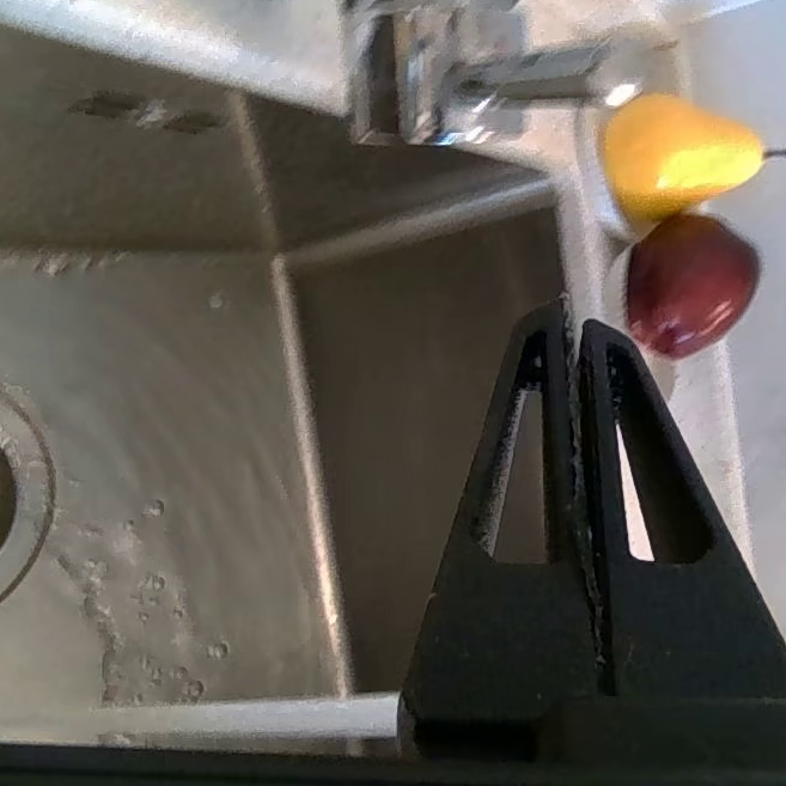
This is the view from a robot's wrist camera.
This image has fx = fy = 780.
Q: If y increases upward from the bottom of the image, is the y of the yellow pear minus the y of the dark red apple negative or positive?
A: positive
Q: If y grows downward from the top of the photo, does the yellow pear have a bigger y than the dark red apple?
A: no
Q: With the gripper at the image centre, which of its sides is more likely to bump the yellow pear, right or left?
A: right
